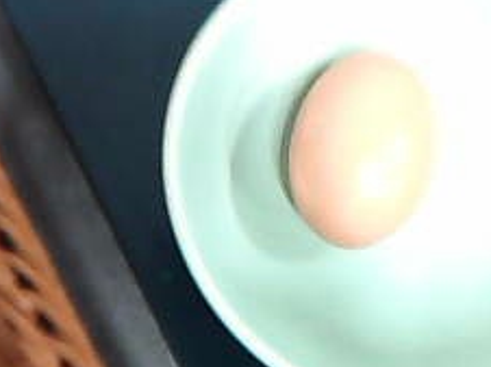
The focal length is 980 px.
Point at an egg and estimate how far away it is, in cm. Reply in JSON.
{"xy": [361, 155], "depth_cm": 29.2}
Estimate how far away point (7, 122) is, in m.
0.309
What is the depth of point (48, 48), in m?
0.313
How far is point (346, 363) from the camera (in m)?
0.272
